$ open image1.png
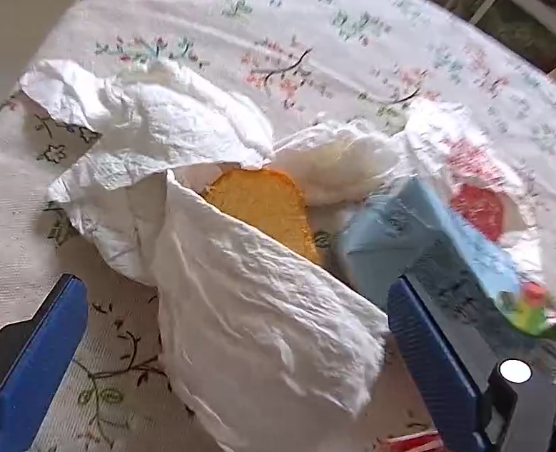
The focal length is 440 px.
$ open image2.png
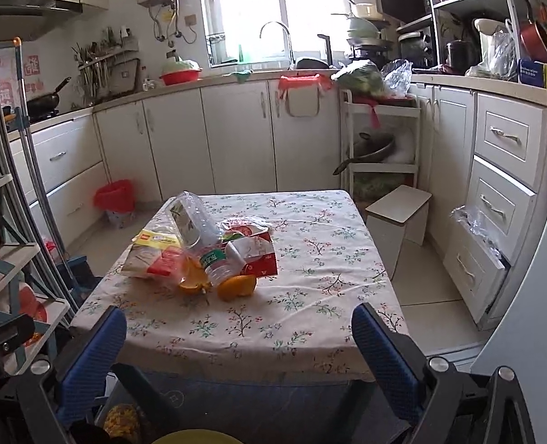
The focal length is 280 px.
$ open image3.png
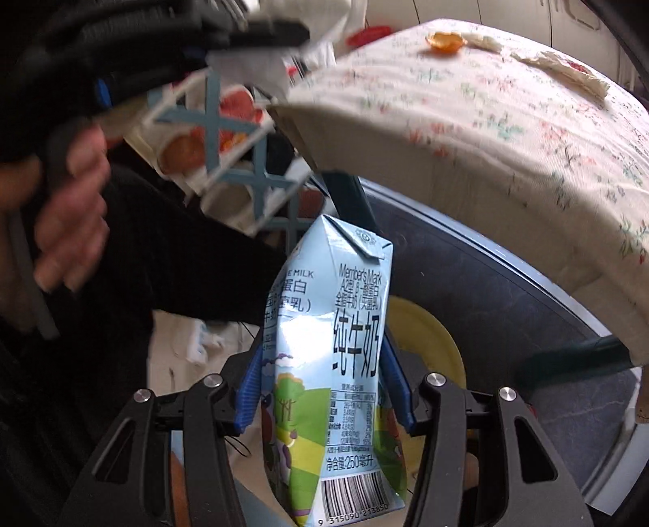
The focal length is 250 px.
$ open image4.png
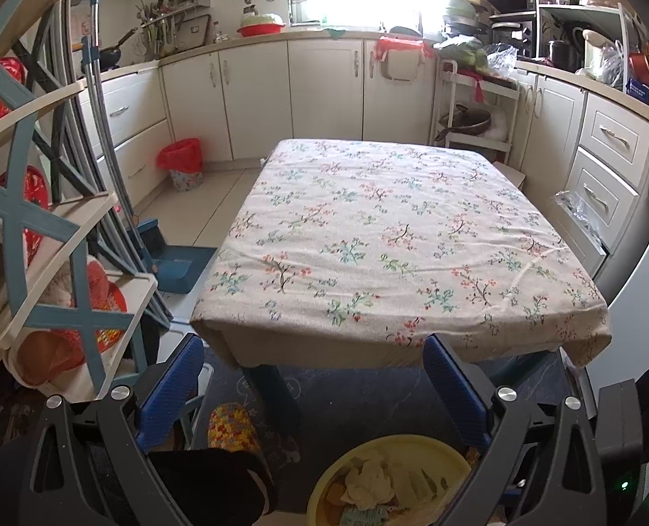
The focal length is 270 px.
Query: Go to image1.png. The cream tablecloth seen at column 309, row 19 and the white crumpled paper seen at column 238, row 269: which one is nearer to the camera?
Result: The white crumpled paper.
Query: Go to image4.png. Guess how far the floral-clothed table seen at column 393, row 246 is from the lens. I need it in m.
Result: ~0.301 metres.
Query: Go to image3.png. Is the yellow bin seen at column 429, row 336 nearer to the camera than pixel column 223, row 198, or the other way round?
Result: The yellow bin seen at column 429, row 336.
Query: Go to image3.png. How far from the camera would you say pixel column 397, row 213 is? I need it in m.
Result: ~0.610 metres.
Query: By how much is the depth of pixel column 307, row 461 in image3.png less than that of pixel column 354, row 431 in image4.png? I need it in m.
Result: 0.434 metres.
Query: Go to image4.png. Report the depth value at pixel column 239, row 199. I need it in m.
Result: ~1.230 metres.
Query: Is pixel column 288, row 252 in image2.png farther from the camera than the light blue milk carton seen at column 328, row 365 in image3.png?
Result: Yes.
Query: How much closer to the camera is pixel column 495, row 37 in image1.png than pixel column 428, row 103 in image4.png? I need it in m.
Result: 0.220 metres.
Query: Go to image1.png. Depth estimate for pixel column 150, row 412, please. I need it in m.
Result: ~0.142 metres.
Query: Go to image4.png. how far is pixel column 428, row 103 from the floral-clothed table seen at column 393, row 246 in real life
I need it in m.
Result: ~1.240 metres.
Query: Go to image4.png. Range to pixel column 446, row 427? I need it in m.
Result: ~0.494 metres.
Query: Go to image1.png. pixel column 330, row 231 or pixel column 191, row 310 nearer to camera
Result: Pixel column 191, row 310.
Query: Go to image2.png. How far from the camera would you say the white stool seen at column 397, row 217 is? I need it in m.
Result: ~0.938 metres.
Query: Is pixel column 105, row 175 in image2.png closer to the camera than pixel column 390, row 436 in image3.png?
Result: No.
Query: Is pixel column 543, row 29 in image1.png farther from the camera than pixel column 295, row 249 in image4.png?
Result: Yes.
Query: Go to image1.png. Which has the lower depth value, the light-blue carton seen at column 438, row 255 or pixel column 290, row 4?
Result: The light-blue carton seen at column 438, row 255.
